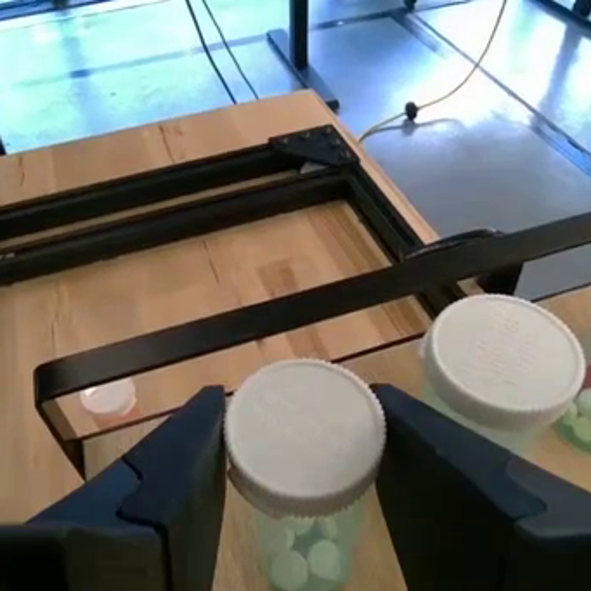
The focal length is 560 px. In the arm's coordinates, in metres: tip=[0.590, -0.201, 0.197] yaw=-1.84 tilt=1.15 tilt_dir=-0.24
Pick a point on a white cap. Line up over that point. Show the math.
White cap: pixel (304, 415)
Where the gripper would land: (307, 406)
Error right in the picture ≈ -0.001 m
Error up in the picture ≈ -0.010 m
Picture right, in the arm's axes = (cos(yaw), sin(yaw)) = (cos(-1.84), sin(-1.84)) = (-0.266, -0.964)
Picture up, in the arm's axes = (-sin(yaw), cos(yaw)) = (0.964, -0.266)
Move = error right × picture right + error up × picture up = -0.001 × (-0.266, -0.964) + (-0.010) × (0.964, -0.266) = (-0.009, 0.004) m
Target = tip + move = (0.590, -0.201) + (-0.009, 0.004) = (0.581, -0.197) m
Distance to move = √((-0.009)² + 0.004²) = 0.010 m
Lined up to begin with (within 0.02 m)? 0.010 < 0.02, so yes
